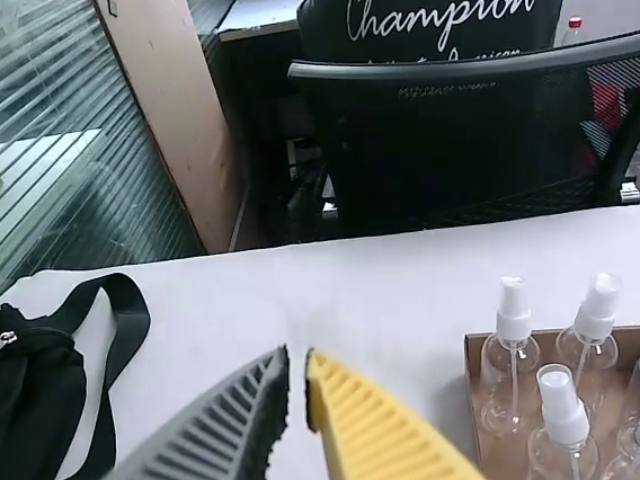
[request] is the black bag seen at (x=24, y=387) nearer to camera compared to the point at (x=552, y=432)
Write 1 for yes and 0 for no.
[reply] 0
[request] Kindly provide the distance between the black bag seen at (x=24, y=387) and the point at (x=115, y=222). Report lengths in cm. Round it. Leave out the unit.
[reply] 59
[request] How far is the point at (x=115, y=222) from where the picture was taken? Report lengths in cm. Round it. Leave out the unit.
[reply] 102
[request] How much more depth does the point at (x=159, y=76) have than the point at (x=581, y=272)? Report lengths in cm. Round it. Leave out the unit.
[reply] 68
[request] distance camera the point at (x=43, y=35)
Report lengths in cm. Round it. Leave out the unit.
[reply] 87
